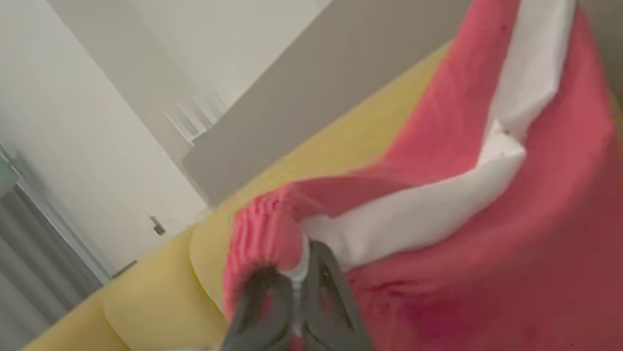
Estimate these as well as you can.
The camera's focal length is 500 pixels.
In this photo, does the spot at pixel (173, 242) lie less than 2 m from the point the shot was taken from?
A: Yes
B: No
A
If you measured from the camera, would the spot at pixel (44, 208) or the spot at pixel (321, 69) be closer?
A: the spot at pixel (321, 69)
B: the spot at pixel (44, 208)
A
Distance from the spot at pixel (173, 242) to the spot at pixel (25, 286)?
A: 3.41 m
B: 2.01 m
B
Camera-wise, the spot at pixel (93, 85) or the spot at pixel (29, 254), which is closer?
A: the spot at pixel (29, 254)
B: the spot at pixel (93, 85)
B
